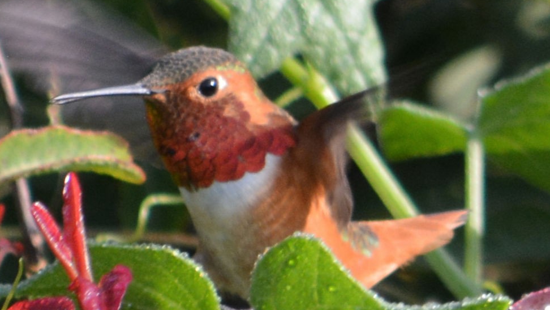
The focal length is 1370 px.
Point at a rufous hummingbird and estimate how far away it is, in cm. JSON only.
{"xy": [264, 170], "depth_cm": 25.8}
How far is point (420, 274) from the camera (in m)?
0.330
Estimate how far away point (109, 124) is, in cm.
28.1
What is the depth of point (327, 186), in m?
0.263
